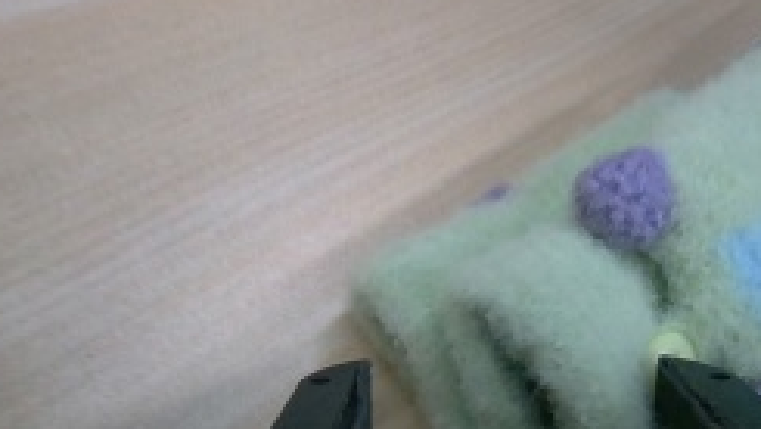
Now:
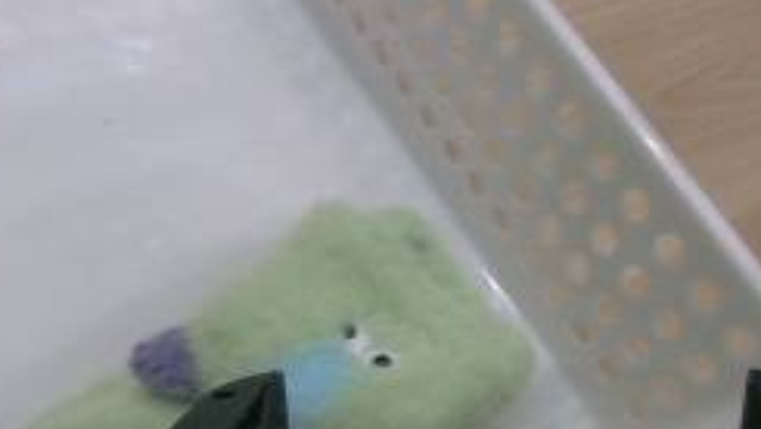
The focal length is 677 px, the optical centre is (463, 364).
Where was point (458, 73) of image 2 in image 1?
out of view
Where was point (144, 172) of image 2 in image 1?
out of view
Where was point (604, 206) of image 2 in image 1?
out of view
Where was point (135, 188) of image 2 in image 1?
out of view
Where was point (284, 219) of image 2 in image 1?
out of view
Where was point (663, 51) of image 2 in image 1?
out of view
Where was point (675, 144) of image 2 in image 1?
out of view
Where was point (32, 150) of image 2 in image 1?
out of view
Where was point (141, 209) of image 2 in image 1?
out of view
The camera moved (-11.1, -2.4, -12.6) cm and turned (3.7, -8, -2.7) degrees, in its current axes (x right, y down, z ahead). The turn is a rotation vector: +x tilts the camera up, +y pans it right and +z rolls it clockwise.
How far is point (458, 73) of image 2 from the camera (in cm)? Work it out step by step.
Same point in image 1: out of view, so can't triangulate
Depth by eye ≈ 21.1 cm
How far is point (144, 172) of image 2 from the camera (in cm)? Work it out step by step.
Same point in image 1: out of view, so can't triangulate
Depth by eye ≈ 21.5 cm
